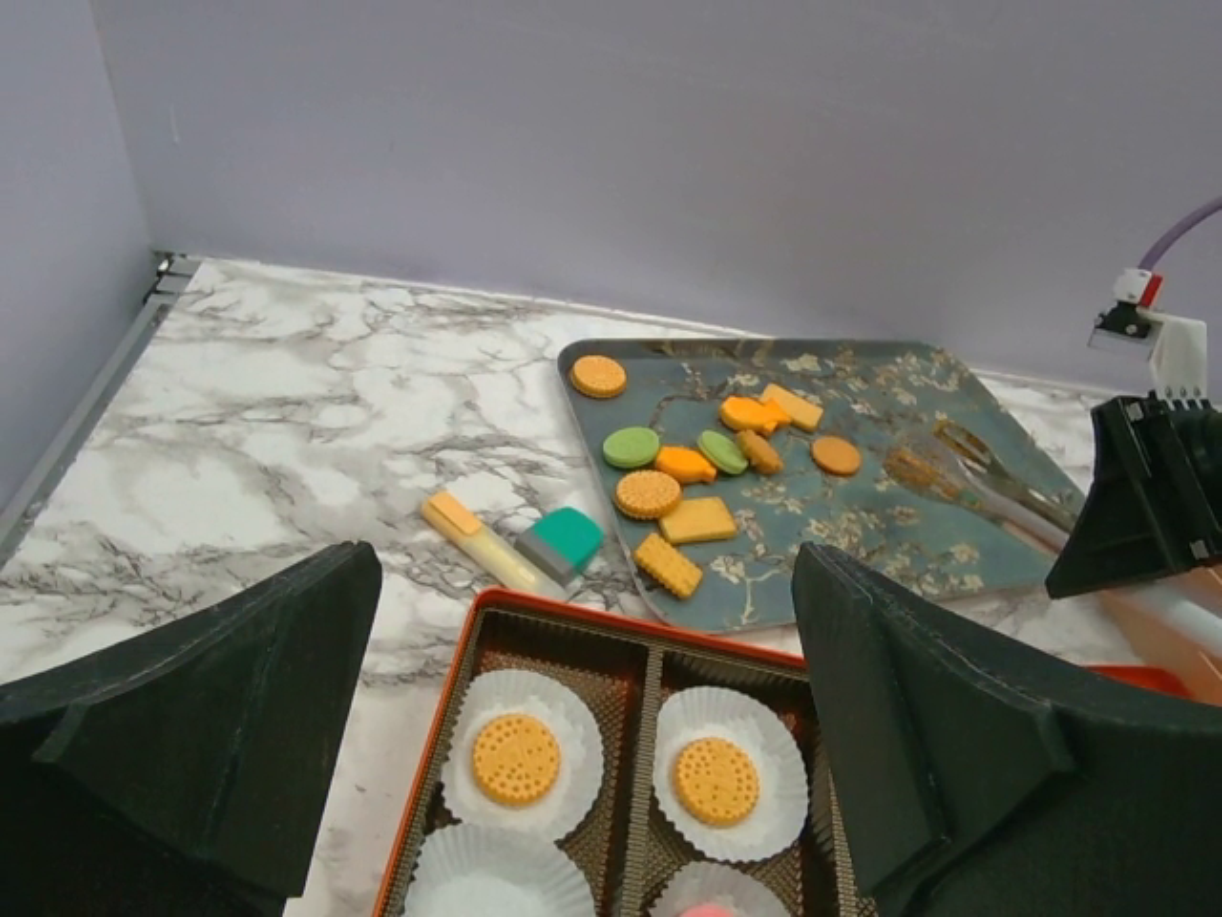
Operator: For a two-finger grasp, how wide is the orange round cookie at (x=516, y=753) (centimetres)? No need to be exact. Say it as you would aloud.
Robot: five centimetres
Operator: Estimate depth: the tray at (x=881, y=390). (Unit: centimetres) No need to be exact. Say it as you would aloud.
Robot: seventy-four centimetres
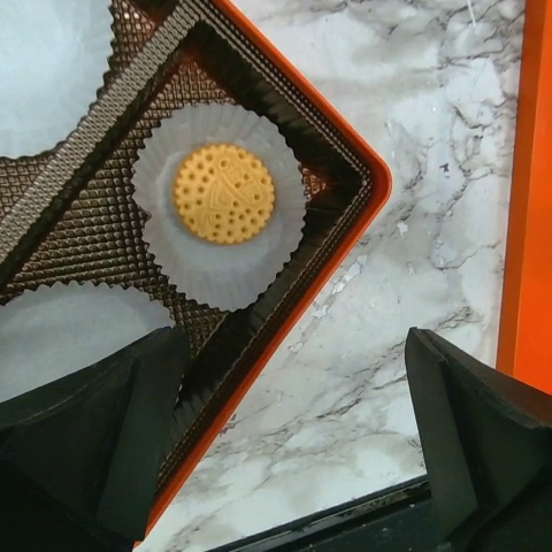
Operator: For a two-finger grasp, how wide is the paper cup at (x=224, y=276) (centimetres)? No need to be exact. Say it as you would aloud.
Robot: seven centimetres
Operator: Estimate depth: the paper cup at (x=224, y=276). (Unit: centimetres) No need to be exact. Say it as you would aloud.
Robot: twenty-three centimetres
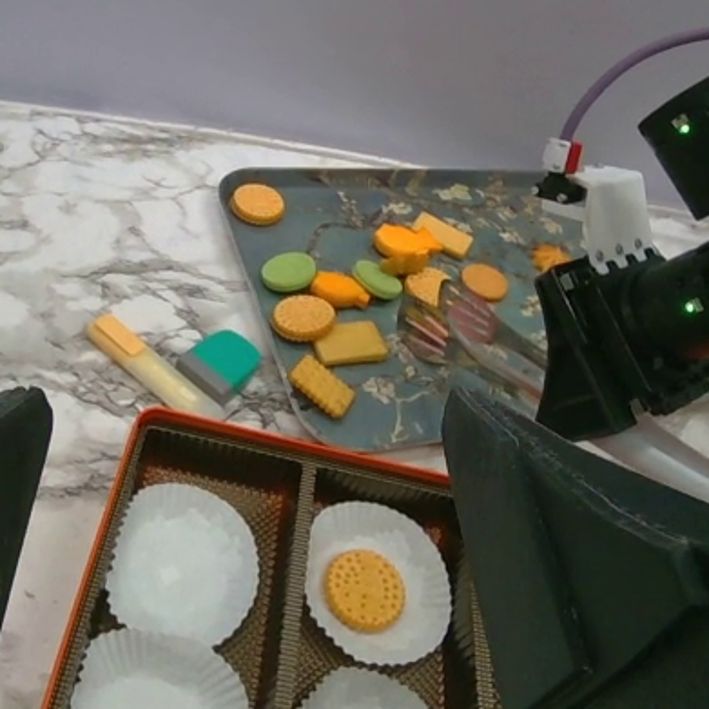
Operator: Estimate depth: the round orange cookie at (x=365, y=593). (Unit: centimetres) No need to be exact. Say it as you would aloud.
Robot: forty-one centimetres
